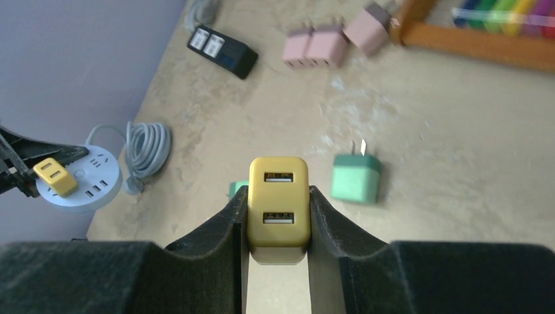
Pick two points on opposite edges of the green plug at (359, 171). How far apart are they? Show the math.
Actual span: about 4.4 cm
Edges: (333, 167), (379, 174)
Apparent span = sqrt((379 - 333)^2 + (174 - 167)^2) = 47 px
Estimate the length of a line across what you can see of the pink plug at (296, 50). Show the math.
Actual span: about 4.9 cm
Edges: (296, 68), (298, 30)
Apparent span = sqrt((298 - 296)^2 + (68 - 30)^2) = 38 px
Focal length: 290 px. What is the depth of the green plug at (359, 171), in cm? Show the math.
Depth = focal length * actual span / apparent span = 290 * 4.4 / 47 = 27.1 cm
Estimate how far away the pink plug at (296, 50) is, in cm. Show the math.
Depth = focal length * actual span / apparent span = 290 * 4.9 / 38 = 37.4 cm
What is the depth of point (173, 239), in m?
0.46
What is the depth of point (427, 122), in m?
0.27
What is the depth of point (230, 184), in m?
0.37
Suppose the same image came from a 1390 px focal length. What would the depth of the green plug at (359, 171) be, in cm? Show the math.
Depth = focal length * actual span / apparent span = 1390 * 4.4 / 47 = 130.1 cm
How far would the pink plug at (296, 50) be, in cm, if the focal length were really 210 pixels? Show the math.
Depth = focal length * actual span / apparent span = 210 * 4.9 / 38 = 27.1 cm
